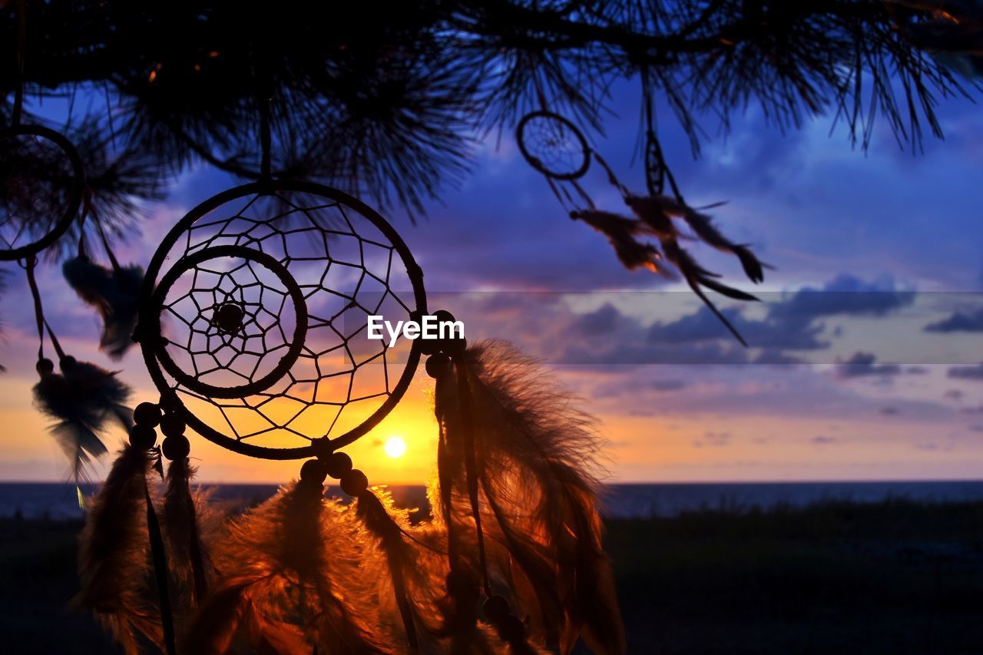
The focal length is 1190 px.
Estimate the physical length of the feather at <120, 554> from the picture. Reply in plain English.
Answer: Probably 0.109 m.
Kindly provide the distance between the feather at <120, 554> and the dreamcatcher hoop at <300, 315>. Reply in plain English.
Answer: 0.187 m or so.
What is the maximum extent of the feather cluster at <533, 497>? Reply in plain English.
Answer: Around 0.178 m, longest side.
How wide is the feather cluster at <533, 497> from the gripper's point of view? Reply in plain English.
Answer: That'd be about 0.083 m.
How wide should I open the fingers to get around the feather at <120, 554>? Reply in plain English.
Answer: About 0.037 m across.
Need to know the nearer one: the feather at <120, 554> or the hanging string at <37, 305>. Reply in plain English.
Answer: It looks like the feather is nearer.
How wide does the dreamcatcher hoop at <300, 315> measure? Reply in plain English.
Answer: Close to 0.142 m.
